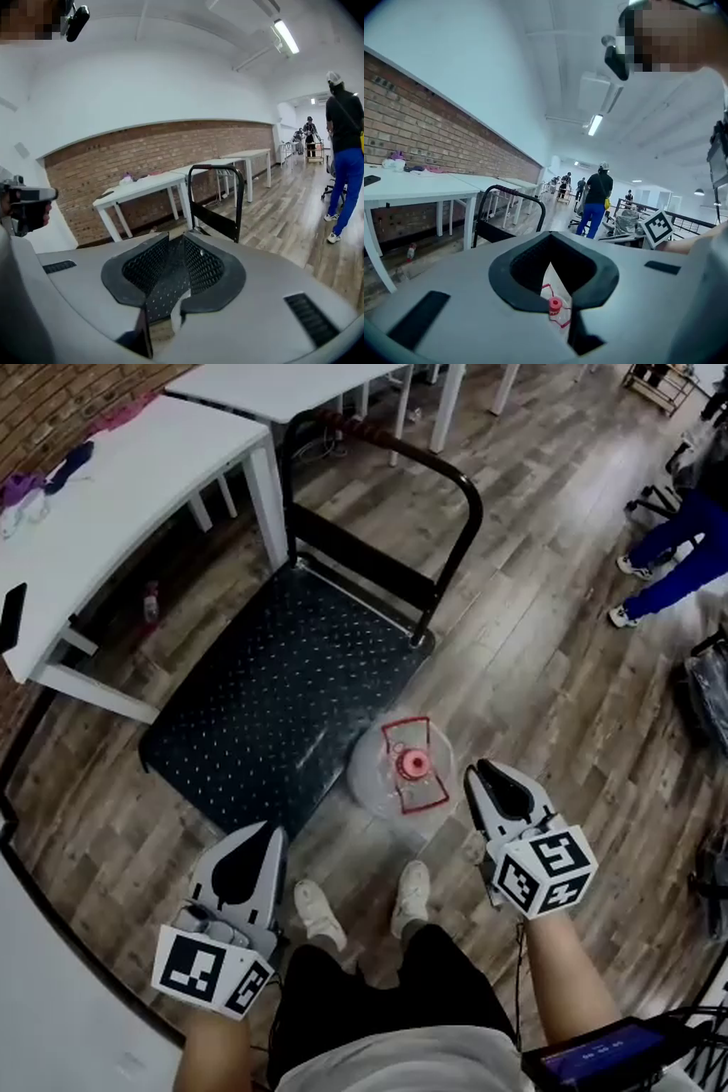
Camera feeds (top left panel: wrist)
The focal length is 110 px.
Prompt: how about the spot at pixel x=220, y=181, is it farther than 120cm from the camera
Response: yes

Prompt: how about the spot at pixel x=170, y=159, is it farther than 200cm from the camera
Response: no

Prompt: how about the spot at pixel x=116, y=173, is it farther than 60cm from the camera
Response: yes

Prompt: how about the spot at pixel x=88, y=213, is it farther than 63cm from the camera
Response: yes

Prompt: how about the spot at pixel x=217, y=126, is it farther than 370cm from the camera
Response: no

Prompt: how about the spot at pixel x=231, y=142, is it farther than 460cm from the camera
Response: no

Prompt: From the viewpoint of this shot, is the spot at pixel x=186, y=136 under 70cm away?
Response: no

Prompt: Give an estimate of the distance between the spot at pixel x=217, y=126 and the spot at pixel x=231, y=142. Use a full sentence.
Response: The distance from the spot at pixel x=217, y=126 to the spot at pixel x=231, y=142 is 45cm.

